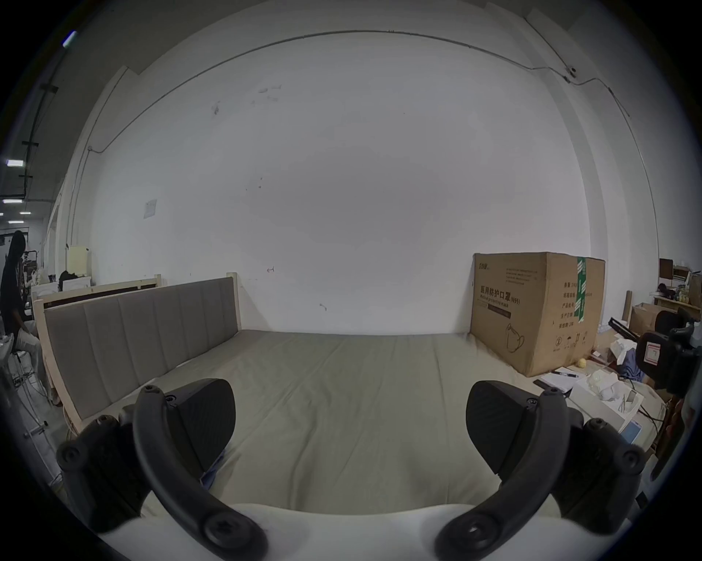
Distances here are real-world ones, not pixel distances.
| the spot at x=360, y=285 to the spot at x=298, y=116 dist | 124.6 centimetres |
| more distant: the spot at x=479, y=407 or the spot at x=298, y=116 | the spot at x=298, y=116 |
| the spot at x=479, y=407 → the spot at x=412, y=113 length | 158.3 centimetres |
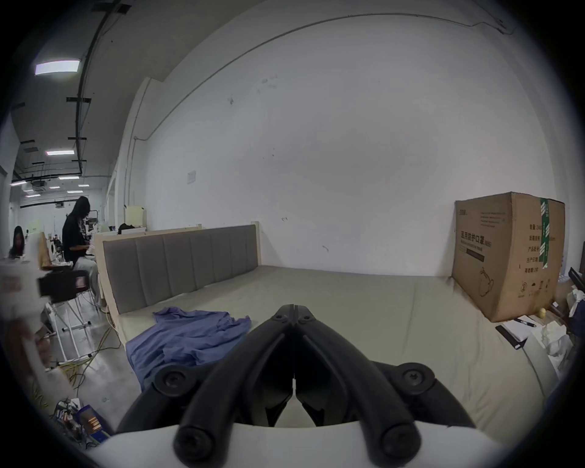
| the spot at x=154, y=138 to the spot at x=432, y=299 dist | 497.9 centimetres |
| more distant: the spot at x=325, y=127 or the spot at x=438, y=189 | the spot at x=325, y=127 |
| the spot at x=157, y=163 → the spot at x=184, y=237 length | 300.5 centimetres |
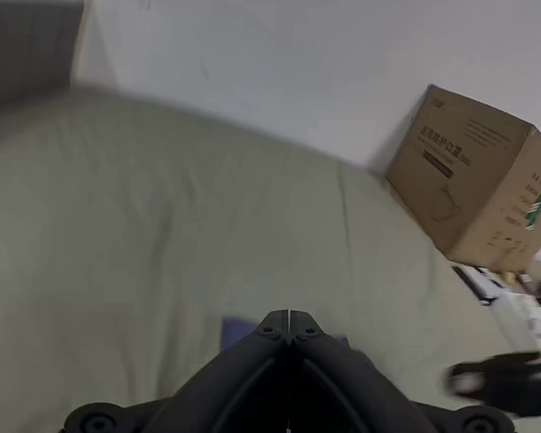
| the spot at x=148, y=338 to the spot at x=401, y=24 dist | 126.9 centimetres |
| more distant: the spot at x=401, y=24 or the spot at x=148, y=338 | the spot at x=401, y=24 |
| the spot at x=261, y=284 → the spot at x=422, y=37 length | 116.0 centimetres |
